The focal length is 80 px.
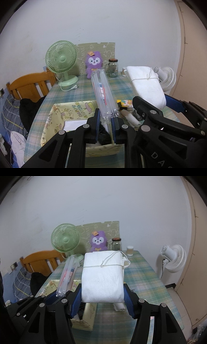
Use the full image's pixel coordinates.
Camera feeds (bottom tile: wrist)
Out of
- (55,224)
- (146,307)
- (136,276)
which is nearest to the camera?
(146,307)

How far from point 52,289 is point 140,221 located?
81.8 cm

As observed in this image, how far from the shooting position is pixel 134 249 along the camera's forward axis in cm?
73.2

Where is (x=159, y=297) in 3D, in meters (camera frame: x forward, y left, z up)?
(0.260, -0.245, -0.144)

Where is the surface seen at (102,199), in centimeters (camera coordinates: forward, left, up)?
(51.1, 0.3, 55.5)

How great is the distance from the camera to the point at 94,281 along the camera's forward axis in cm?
11.3

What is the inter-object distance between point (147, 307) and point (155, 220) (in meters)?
0.831

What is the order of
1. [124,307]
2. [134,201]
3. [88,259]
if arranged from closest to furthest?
[88,259]
[124,307]
[134,201]

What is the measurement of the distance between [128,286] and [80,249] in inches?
23.09

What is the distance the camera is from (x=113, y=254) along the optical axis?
0.134 meters

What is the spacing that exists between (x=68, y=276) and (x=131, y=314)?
0.436 feet

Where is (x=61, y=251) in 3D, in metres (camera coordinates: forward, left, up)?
(0.535, 0.311, 0.101)

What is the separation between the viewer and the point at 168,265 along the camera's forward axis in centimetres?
59.2

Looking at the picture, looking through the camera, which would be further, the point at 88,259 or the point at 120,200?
the point at 120,200

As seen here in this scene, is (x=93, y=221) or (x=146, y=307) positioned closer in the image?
(x=146, y=307)

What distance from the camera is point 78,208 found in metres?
0.551

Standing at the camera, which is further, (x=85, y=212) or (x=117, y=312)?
(x=85, y=212)

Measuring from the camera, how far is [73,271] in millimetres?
169

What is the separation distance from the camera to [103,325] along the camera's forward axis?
0.213 meters

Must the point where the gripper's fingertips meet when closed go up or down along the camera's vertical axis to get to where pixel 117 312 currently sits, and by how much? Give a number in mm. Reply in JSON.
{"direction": "down", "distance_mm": 138}

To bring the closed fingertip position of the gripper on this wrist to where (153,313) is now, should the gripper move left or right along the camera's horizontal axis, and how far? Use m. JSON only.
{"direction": "right", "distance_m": 0.050}

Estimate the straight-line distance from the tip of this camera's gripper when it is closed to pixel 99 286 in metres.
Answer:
0.022

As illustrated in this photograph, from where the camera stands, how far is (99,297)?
10.4 centimetres

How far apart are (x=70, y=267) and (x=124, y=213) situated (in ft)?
2.155

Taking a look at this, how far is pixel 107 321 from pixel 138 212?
801 millimetres

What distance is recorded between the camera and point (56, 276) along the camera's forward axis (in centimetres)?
49.4

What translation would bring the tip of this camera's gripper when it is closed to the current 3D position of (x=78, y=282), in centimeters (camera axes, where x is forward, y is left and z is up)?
(15.3, 9.1, -2.8)
